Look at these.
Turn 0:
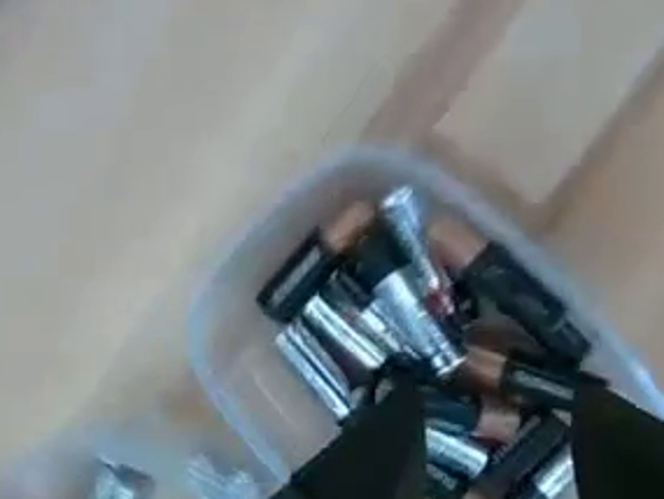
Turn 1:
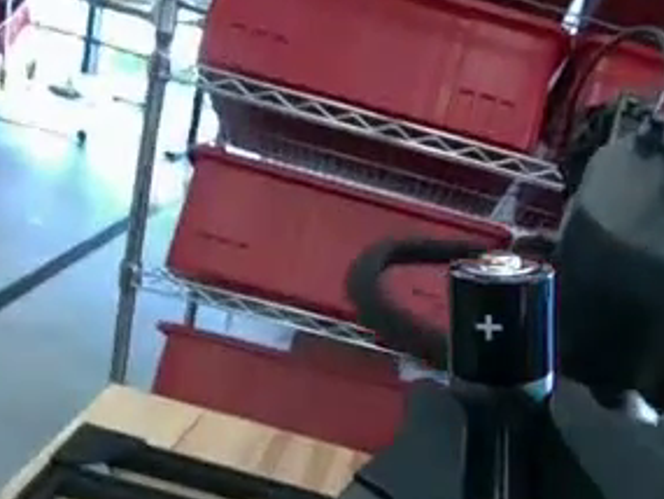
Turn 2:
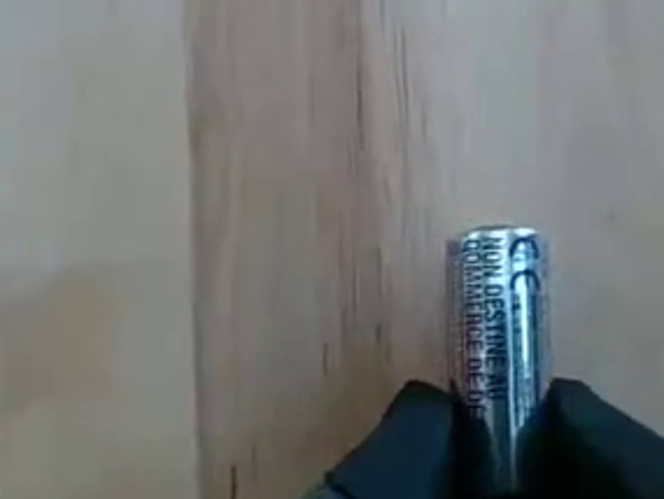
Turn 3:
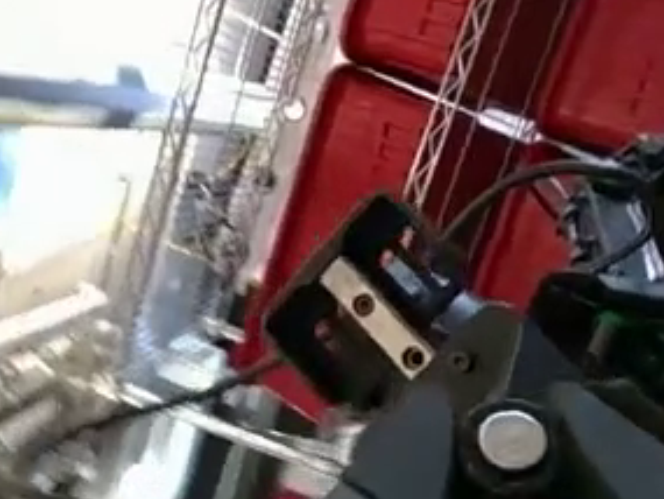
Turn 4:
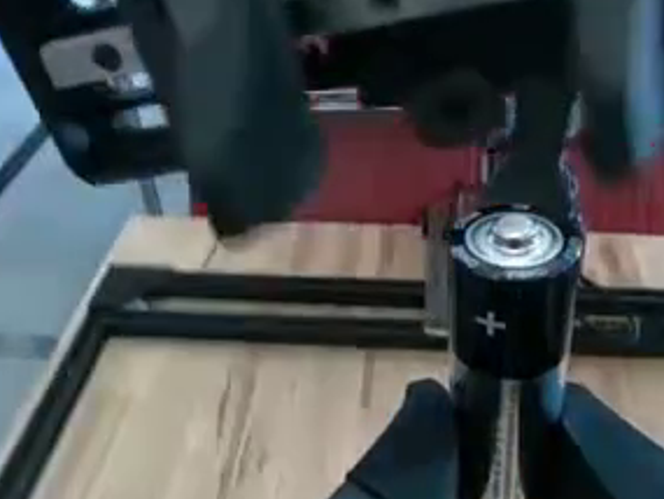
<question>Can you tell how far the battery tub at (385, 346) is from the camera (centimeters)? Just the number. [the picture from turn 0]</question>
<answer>25.8</answer>
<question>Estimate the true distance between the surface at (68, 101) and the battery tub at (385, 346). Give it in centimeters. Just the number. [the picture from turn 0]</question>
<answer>13.9</answer>
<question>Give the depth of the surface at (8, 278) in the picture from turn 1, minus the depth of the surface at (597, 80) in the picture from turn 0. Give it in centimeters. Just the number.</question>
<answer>222.1</answer>
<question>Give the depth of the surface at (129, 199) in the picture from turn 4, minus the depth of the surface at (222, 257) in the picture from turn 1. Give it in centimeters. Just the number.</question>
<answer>88.7</answer>
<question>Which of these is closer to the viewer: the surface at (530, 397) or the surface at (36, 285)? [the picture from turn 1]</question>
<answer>surface at (530, 397)</answer>
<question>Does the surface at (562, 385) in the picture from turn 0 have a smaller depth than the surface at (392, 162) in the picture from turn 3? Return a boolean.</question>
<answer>true</answer>
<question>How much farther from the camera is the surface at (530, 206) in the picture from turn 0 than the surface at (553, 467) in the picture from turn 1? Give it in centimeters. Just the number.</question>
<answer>15.8</answer>
